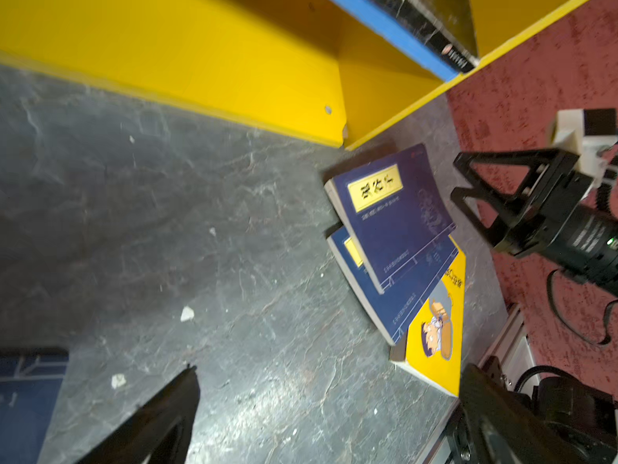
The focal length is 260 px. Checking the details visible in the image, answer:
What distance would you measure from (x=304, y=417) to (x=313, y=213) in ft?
0.576

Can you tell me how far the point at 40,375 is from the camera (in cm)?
14.5

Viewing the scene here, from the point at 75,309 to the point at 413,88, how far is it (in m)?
0.306

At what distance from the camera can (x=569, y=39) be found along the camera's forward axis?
1.491 ft

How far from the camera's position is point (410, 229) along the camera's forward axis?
334 millimetres

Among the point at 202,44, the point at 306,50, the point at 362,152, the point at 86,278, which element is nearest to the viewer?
the point at 86,278

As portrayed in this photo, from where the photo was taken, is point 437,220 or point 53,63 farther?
point 437,220

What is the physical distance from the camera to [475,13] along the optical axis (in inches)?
8.05

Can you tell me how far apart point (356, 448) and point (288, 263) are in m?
0.180

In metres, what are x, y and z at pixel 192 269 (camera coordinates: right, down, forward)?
(-0.085, 0.026, 0.203)

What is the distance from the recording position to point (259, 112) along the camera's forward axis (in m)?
0.252

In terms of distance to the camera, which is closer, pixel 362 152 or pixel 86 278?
pixel 86 278

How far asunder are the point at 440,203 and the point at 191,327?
35.2cm

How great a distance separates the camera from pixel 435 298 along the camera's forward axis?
362 millimetres

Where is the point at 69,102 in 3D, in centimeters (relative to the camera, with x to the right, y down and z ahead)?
(-15.2, -7.8, 18.2)

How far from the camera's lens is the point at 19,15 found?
16.7cm

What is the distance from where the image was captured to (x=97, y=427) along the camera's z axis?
0.160 metres

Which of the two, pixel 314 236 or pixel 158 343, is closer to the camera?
pixel 158 343

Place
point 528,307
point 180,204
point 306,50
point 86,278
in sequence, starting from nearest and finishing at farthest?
1. point 86,278
2. point 180,204
3. point 306,50
4. point 528,307

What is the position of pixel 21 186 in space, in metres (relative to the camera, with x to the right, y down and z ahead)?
(-0.160, -0.024, 0.162)

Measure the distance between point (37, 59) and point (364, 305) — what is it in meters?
0.301

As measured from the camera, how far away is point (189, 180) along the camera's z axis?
0.215 metres

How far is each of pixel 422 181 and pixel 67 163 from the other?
0.365 meters
